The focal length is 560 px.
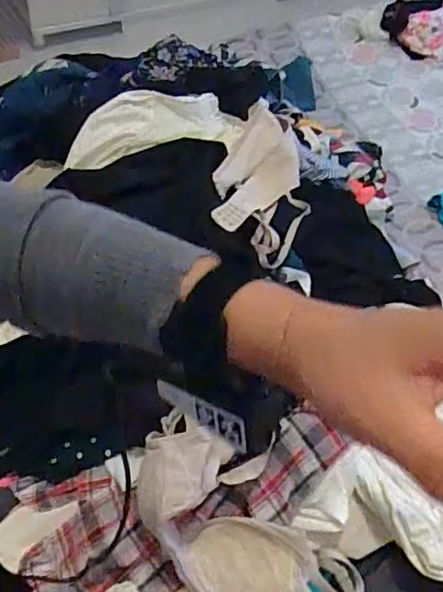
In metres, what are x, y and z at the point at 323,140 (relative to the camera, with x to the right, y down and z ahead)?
(0.237, -0.363, 1.279)

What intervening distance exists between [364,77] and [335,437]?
1.036 meters

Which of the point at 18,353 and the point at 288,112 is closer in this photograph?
the point at 18,353

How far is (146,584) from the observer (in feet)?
2.552

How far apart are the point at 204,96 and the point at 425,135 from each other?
60.0 centimetres

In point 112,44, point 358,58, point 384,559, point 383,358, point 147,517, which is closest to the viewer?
point 383,358

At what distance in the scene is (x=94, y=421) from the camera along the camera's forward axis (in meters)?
0.876

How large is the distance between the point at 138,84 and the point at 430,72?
33.64 inches

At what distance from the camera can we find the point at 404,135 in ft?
4.524

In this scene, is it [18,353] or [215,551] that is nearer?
[215,551]

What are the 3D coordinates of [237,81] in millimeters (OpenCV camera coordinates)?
(37, -493, 1232)

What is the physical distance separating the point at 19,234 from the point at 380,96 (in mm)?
1337

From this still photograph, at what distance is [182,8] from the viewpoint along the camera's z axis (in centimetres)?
244.0

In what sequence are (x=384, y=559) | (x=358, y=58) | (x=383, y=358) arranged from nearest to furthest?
(x=383, y=358)
(x=384, y=559)
(x=358, y=58)

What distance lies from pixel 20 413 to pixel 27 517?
0.150 meters

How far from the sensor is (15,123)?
4.110 ft

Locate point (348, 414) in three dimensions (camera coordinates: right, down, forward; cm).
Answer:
(4.7, 4.3, 22.1)

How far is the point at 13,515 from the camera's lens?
84.5 centimetres

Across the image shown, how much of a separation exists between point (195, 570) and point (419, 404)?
65.1cm

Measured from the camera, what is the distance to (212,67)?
1.254m

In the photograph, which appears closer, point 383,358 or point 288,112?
point 383,358

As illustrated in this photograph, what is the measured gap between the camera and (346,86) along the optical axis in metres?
1.440

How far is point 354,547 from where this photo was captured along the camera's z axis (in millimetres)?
837
